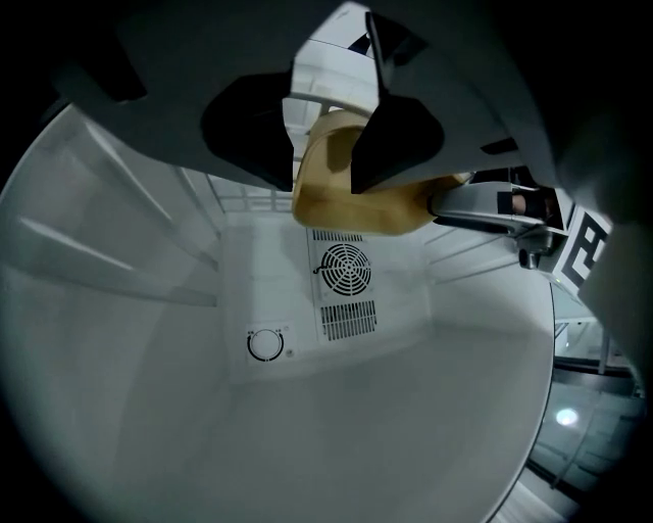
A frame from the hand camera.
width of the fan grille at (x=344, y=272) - 8.1 cm
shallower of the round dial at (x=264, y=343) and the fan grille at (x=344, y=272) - the round dial
